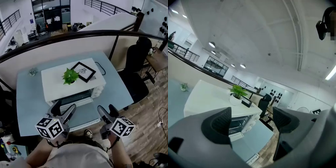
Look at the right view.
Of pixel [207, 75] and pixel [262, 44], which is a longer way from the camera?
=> pixel [262, 44]
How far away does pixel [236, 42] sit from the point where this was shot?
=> 9 feet
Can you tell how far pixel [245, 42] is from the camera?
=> 9 feet
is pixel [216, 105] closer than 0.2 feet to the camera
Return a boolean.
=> false
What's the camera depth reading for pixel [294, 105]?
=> 7 feet
